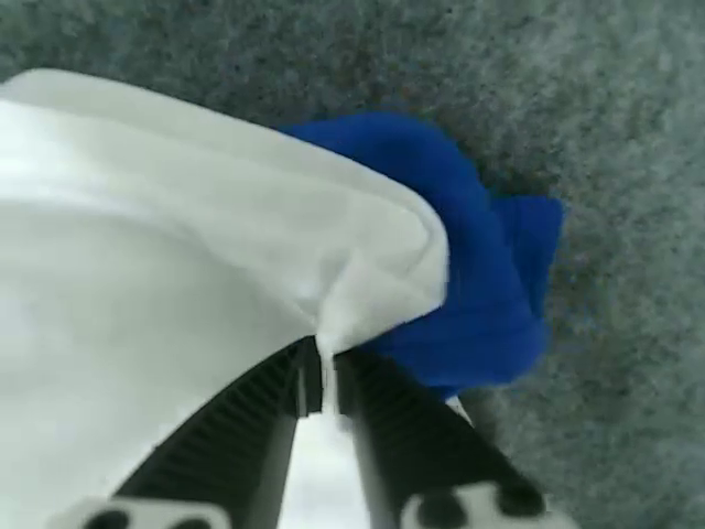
I need the depth offset of the plain blue shirt at (475, 274) relative to pixel (403, 403), please.
The plain blue shirt at (475, 274) is 3 cm farther back.
farther from camera: pixel (632, 411) or pixel (289, 107)?
Pixel (632, 411) is further away.
Estimate the distance from the camera to the plain white shirt at (165, 220).
14 cm.
Give the depth of pixel (632, 333) relative to the camera.
It's about 16 cm away.
Is pixel (162, 472) less than 6.2 cm out from the lens? (Y/N)
N
